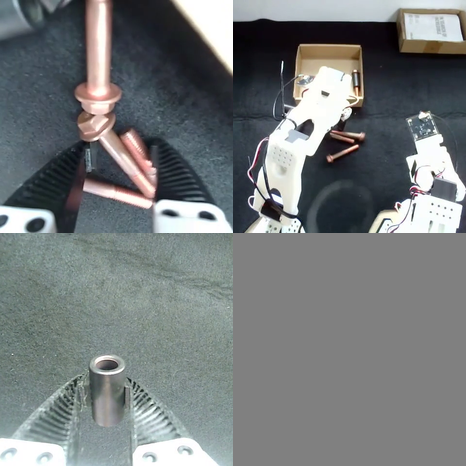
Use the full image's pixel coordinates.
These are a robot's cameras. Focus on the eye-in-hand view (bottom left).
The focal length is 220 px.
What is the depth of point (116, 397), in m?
0.12
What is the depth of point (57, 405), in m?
0.10
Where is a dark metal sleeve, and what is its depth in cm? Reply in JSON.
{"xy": [107, 391], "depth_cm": 11.2}
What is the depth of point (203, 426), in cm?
20.7
